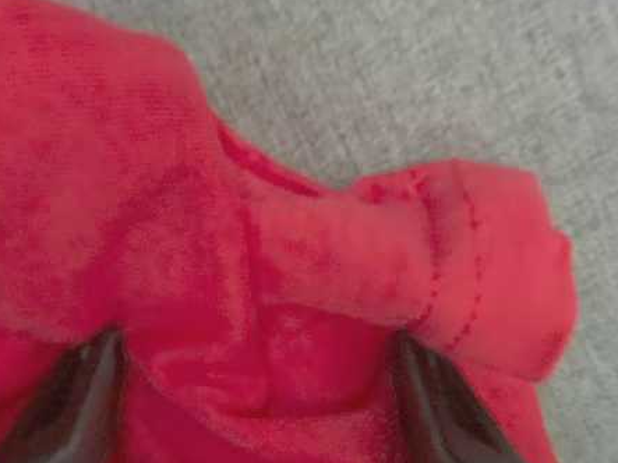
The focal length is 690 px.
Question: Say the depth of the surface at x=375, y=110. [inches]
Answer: roughly 3.5 in

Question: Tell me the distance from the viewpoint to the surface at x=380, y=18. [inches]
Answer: roughly 3.4 in

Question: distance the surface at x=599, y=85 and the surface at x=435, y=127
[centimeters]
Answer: roughly 2.3 cm

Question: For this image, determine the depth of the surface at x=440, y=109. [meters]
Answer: roughly 0.090 m

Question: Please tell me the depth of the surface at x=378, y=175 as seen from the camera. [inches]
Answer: roughly 3.5 in

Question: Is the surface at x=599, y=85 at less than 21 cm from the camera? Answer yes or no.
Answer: yes

